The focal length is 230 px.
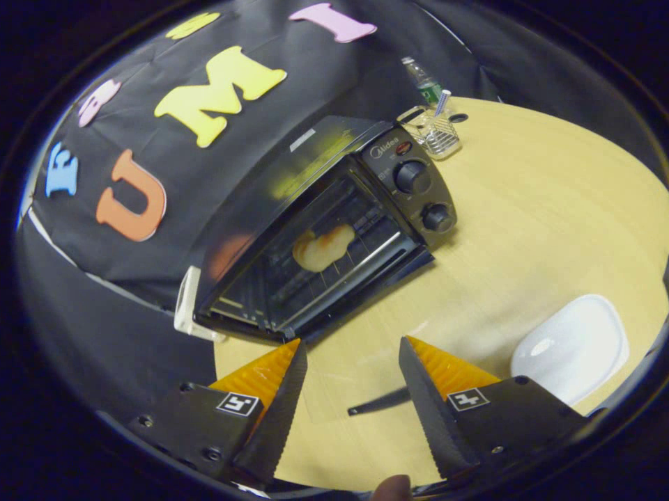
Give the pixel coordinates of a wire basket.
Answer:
(437, 136)

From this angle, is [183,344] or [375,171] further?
[183,344]

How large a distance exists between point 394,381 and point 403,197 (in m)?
0.232

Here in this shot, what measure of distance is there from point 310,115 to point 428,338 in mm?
686

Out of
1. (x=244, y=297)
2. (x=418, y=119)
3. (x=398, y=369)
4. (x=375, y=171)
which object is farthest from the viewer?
(x=418, y=119)

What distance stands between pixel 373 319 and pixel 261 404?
0.230m

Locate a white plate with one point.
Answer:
[569,355]

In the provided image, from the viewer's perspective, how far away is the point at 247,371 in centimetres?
9.6

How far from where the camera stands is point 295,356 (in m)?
0.119

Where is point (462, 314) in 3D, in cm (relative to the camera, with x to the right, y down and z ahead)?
(13.9, 7.9, 20.7)

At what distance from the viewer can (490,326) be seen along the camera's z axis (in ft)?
0.583

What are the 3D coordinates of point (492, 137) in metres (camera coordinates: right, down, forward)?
(0.300, -0.255, 0.297)

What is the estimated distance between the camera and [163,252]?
0.606 meters

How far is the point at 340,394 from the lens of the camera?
0.238m

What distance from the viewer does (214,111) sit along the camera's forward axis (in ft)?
1.550

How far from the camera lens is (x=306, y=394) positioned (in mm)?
269

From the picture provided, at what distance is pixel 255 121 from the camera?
1.736 ft

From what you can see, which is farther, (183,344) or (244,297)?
(183,344)

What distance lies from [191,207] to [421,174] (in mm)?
707
